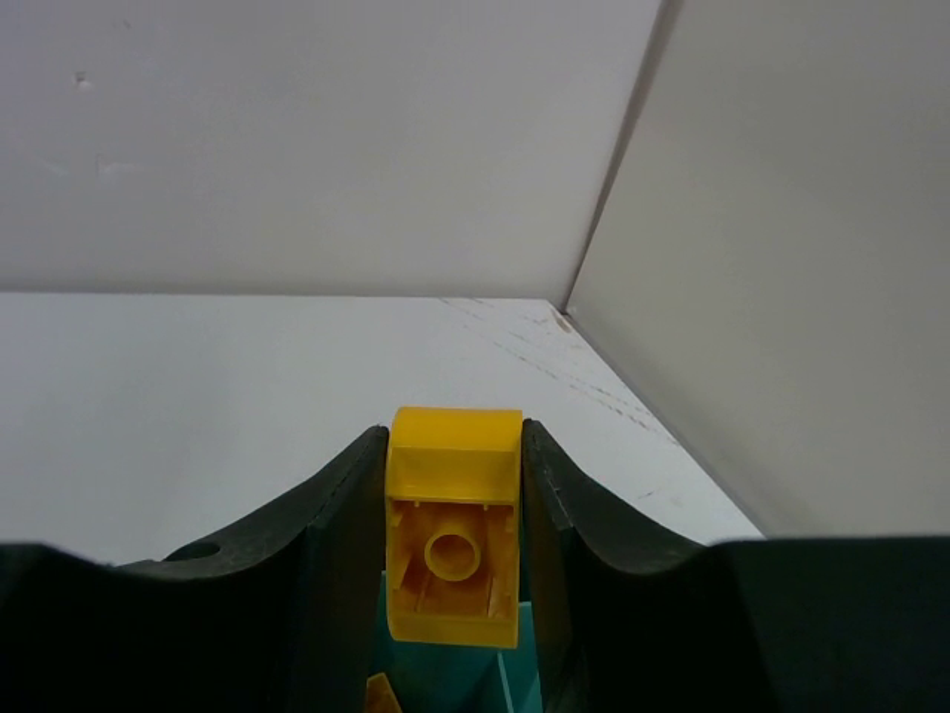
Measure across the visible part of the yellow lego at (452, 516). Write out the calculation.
Real span ≈ 5.5 cm
Edges: (450, 643), (454, 411)
Span in the image = √((454 - 450)² + (643 - 411)²) = 232 px
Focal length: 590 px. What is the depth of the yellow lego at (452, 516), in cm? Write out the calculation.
Distance = focal length · real span / span in the image = 590 · 5.5 / 232 = 14.0 cm
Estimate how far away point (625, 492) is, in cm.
40.7
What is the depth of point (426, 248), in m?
0.583
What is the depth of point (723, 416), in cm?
47.3
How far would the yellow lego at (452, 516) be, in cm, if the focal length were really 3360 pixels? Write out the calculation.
Distance = focal length · real span / span in the image = 3360 · 5.5 / 232 = 79.7 cm
